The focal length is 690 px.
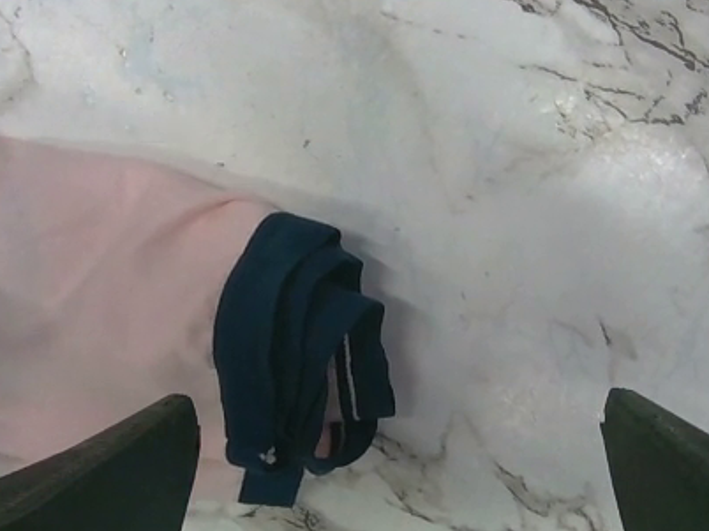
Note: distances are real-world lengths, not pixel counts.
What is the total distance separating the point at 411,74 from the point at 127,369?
0.112 meters

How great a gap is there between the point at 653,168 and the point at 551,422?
0.241ft

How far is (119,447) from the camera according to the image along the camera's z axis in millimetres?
114

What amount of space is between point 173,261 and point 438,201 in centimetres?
7.3

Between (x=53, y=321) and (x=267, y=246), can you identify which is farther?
(x=53, y=321)

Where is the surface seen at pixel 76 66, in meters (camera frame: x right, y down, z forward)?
(-0.072, -0.052, 0.192)

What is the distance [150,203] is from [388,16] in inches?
3.07

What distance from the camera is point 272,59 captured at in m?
0.182

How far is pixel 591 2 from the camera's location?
0.165m

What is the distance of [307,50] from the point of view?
0.591 feet

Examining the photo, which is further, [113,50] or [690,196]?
[113,50]

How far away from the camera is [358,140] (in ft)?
0.597

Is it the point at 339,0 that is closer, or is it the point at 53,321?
the point at 339,0

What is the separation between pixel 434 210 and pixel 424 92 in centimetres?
3.0

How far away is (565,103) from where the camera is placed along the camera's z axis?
17.1cm

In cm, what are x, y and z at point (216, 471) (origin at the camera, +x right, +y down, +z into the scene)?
(-3.9, 5.9, 19.9)

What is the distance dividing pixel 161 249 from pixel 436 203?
0.074 m

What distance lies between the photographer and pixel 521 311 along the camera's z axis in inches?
7.18

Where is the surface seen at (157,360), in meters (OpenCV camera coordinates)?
(-0.054, 0.027, 0.197)

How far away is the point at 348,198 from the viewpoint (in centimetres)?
18.5

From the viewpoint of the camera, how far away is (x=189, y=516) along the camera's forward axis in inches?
8.41
